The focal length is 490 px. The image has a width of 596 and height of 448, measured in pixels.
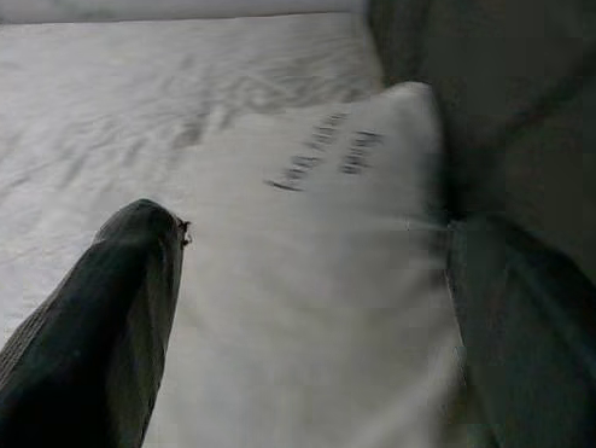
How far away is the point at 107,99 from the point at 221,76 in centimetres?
23.4

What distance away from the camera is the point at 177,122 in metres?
0.88

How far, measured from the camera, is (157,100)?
0.95 metres

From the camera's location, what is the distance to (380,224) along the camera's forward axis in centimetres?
38.6

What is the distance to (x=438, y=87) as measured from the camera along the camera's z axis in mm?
555

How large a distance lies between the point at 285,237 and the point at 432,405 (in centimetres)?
14.9

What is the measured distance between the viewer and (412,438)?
0.26 meters

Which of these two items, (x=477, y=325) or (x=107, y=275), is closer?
(x=107, y=275)

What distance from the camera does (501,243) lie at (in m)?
0.09

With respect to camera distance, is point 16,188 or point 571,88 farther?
point 16,188

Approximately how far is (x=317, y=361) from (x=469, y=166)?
0.25 metres

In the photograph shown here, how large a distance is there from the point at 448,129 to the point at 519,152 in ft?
0.60

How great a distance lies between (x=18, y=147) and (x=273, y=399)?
30.11 inches

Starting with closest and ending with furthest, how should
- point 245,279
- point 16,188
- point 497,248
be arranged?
point 497,248, point 245,279, point 16,188

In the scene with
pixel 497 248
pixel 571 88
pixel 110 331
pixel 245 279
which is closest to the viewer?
pixel 110 331

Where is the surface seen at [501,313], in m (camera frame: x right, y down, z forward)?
(0.033, 0.014, 0.082)

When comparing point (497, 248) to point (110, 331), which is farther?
point (497, 248)

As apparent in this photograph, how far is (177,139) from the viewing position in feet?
2.73

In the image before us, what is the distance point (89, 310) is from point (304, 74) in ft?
3.26

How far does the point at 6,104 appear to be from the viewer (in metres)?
0.97

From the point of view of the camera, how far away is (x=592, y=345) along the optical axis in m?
0.06

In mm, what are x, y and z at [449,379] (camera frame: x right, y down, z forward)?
(87, 89, 292)

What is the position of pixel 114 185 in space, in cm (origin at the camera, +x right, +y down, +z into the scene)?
(-27.8, -5.8, 73.6)
